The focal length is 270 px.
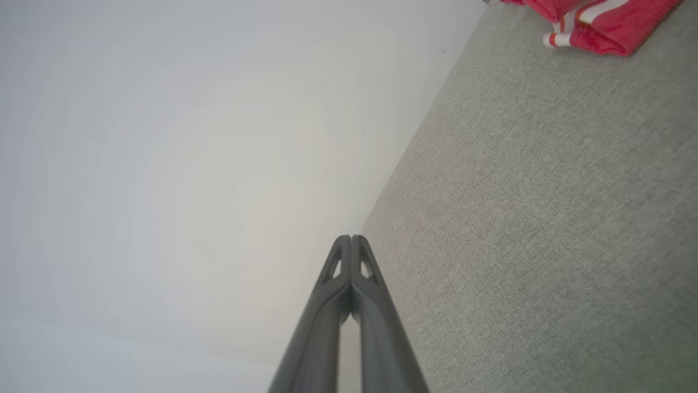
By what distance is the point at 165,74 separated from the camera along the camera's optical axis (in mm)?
460

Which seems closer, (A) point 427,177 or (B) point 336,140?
(A) point 427,177

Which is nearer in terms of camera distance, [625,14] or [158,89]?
[625,14]

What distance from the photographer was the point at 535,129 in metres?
0.178

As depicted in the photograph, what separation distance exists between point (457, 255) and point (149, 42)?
1.836 ft

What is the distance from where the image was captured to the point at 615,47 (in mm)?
140

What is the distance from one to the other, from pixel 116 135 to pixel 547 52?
0.657 metres

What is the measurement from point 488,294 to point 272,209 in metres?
0.543

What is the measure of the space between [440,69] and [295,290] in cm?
67.8

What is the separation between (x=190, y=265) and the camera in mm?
685

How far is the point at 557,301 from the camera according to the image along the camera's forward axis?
0.135 meters

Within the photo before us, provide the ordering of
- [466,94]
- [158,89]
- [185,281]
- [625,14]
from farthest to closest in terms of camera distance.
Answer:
[185,281] → [158,89] → [466,94] → [625,14]

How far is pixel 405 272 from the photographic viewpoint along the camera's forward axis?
0.266 m

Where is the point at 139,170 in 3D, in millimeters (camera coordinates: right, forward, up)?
(-426, 534, 49)

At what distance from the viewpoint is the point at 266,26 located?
1.523ft

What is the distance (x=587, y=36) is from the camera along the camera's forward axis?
153 millimetres

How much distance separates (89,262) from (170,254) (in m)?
0.183

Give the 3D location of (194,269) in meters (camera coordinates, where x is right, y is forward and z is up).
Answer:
(-0.404, 0.696, -0.199)

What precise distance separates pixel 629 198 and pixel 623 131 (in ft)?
0.117

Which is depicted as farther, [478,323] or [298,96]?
[298,96]

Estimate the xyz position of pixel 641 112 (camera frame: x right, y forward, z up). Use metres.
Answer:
(0.142, 0.123, 0.040)

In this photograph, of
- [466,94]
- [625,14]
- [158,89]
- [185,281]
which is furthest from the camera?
[185,281]

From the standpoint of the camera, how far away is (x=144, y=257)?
647 millimetres
